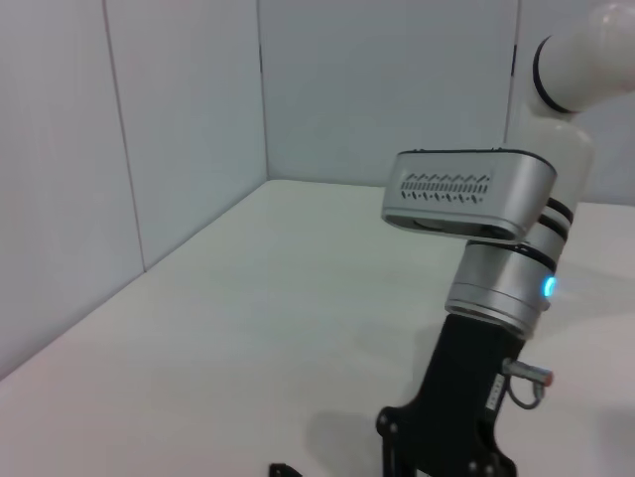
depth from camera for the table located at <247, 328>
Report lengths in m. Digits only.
0.613

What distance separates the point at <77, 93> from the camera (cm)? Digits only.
59.1

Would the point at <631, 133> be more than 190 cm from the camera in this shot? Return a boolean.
false

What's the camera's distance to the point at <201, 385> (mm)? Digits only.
530

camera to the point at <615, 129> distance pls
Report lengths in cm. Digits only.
86.7

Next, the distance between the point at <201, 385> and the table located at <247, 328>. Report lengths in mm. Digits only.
96

